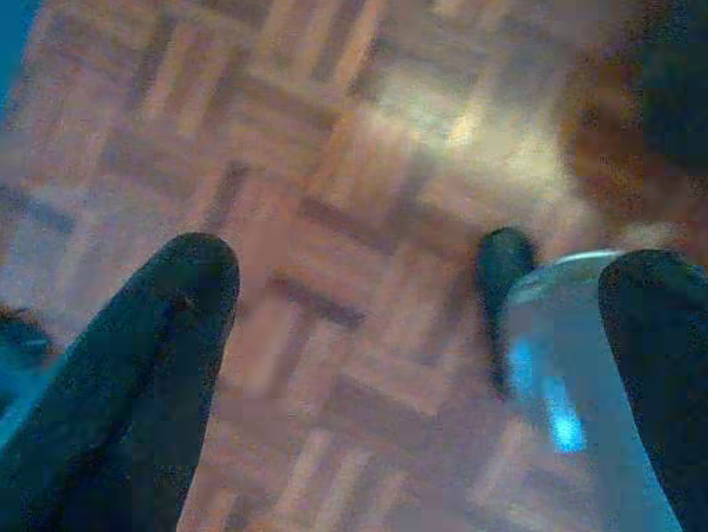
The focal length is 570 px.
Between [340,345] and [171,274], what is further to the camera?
[340,345]

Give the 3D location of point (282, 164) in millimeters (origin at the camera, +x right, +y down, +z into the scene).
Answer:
(-79, -113, 630)

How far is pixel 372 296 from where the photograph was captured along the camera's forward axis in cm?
63.9

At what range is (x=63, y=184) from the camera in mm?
672

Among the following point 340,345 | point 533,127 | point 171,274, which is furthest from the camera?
point 340,345

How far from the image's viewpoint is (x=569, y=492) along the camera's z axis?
64.1cm

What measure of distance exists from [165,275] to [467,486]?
65.1 centimetres

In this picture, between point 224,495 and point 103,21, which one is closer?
point 103,21

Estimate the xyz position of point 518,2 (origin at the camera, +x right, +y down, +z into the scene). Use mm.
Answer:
(171, -274, 568)

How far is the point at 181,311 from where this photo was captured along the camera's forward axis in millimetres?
74

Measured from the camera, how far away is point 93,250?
680mm

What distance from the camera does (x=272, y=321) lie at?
66.1cm

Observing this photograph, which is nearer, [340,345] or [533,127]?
[533,127]

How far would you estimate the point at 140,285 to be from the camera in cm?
7.8

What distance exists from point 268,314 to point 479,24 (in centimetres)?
39.4

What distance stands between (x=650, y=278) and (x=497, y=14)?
56.6cm

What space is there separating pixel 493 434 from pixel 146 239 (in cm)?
45.7

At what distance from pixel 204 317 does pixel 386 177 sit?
54.8cm

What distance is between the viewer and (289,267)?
648mm

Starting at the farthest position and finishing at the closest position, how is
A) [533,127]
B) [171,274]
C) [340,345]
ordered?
[340,345] → [533,127] → [171,274]

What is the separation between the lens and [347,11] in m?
0.594

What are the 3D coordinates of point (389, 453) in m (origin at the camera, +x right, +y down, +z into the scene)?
(0.042, 0.217, 0.666)
